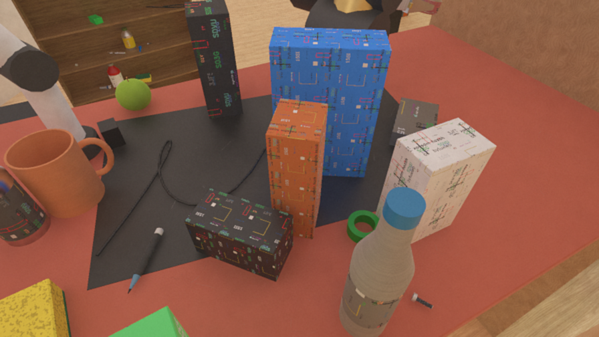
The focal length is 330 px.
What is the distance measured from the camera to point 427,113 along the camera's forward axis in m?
0.661

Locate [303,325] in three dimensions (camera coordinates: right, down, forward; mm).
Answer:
(5, 196, 409)

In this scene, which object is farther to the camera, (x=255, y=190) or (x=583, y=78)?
(x=583, y=78)

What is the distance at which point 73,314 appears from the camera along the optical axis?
16.38 inches

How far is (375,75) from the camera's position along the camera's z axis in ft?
1.444

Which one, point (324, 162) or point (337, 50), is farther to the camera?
point (324, 162)

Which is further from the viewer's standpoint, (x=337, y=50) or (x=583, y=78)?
(x=583, y=78)

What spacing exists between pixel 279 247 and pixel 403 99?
0.447m

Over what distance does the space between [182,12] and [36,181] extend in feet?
6.576

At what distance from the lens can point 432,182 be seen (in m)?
0.383

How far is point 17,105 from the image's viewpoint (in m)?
1.550

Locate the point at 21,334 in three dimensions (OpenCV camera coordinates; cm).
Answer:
(-30.7, 18.3, 36.2)

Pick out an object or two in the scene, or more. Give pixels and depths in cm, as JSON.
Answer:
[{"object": "box", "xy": [297, 161], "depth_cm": 38.2}, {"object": "bottle", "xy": [382, 265], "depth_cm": 28.8}]

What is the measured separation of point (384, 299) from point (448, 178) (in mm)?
171

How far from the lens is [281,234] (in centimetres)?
41.1

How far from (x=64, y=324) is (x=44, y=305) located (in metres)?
0.033

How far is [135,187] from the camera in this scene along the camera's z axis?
22.18 inches

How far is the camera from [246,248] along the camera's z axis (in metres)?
0.410
